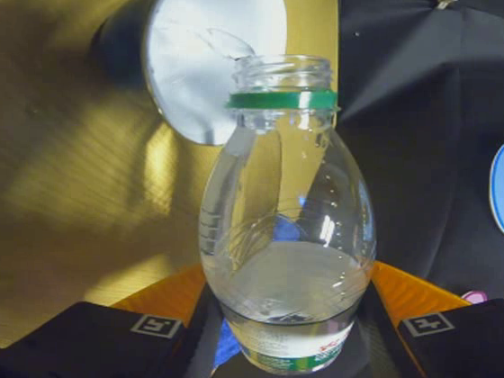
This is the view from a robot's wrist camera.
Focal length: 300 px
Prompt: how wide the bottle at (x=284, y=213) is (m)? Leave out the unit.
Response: 0.057

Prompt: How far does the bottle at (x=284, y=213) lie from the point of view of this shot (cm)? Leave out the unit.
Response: 8.7

